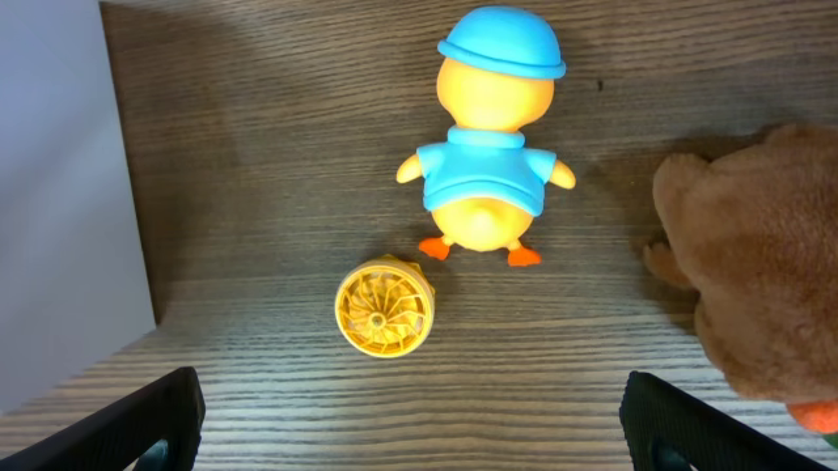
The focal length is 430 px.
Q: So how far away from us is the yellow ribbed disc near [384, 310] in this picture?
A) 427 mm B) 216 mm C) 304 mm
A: B) 216 mm
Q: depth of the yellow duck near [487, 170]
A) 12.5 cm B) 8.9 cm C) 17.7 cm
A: C) 17.7 cm
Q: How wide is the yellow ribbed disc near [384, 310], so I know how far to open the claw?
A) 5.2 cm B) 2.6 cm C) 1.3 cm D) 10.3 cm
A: A) 5.2 cm
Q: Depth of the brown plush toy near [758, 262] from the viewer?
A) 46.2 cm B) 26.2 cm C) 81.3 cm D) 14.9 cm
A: D) 14.9 cm
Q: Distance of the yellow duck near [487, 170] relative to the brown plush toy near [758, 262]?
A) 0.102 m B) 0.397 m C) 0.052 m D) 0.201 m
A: A) 0.102 m
